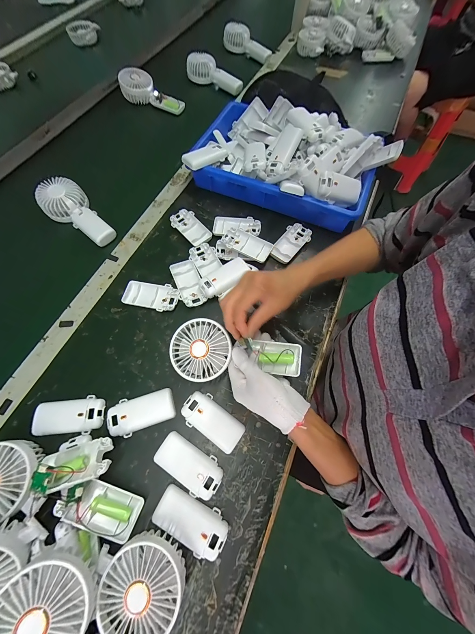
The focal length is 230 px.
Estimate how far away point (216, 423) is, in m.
0.326
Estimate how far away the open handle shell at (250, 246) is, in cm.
43.8
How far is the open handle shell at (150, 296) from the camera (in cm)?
40.6
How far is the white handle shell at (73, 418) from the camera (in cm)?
33.4
